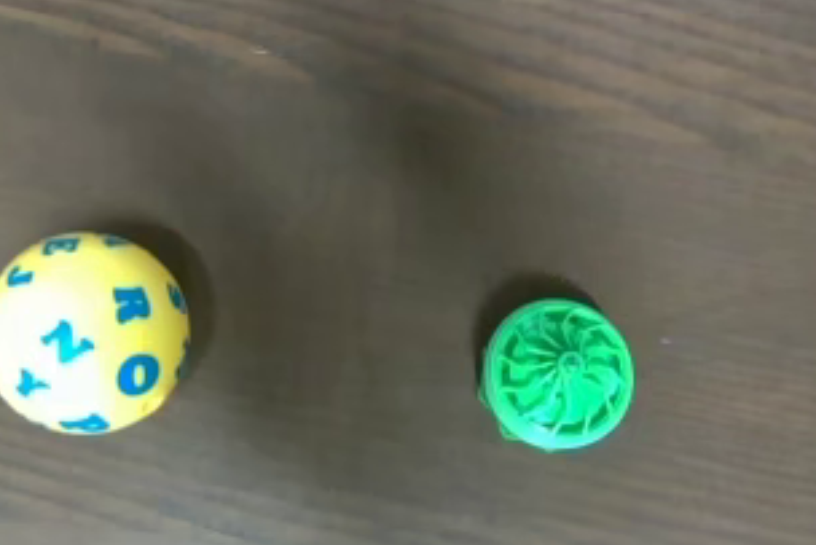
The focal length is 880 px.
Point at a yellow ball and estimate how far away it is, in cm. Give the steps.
Location: (81, 326)
Endpoints: (40, 421), (130, 241)
Span in the image = √((130 - 40)² + (421 - 241)²) = 201 px
Physical span ≈ 6.2 cm
Distance = focal length × physical span / span in the image = 880 × 6.2 / 201 = 27.1 cm
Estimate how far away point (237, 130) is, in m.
0.340
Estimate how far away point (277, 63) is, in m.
0.347
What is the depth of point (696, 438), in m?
0.321
